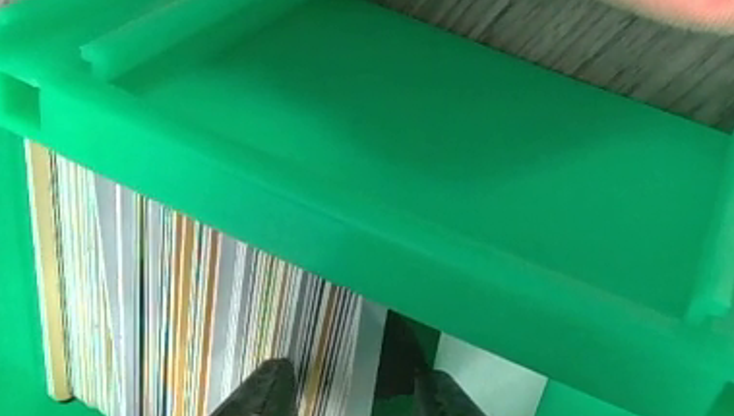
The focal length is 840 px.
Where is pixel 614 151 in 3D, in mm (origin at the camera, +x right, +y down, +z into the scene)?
(37, -8, 126)

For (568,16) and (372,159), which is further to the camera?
(568,16)

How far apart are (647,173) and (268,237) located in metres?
0.060

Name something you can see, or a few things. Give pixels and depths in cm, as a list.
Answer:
- green tray (456, 157): 11.1 cm

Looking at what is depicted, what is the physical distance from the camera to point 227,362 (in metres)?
0.143

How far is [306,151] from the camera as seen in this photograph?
0.334 ft

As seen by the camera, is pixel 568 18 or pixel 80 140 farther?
pixel 568 18

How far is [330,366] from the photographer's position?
0.135 metres

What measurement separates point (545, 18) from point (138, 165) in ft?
0.282

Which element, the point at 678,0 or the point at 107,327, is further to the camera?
the point at 107,327

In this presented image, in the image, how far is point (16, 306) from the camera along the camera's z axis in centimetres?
14.1

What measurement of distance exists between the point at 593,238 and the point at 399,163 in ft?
0.083

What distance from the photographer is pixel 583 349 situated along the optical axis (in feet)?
0.265

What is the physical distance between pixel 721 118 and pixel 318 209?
91 mm

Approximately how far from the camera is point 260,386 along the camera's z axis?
126 mm

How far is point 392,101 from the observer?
12.3 centimetres

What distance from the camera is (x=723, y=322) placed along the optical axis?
0.268ft

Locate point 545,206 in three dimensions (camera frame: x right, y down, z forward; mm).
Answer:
(22, 0, 105)
